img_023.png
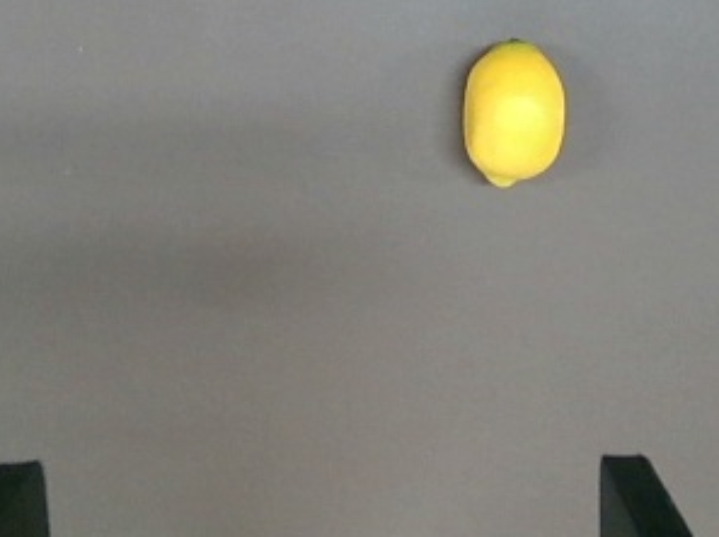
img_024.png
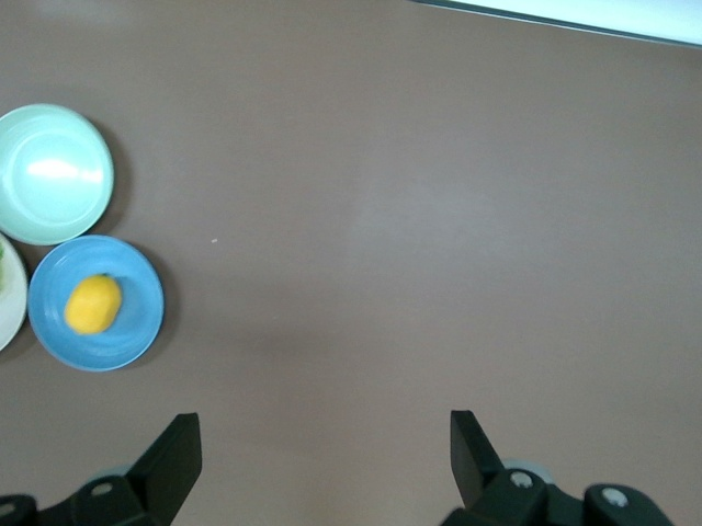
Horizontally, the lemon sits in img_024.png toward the left.
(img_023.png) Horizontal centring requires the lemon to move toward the left.
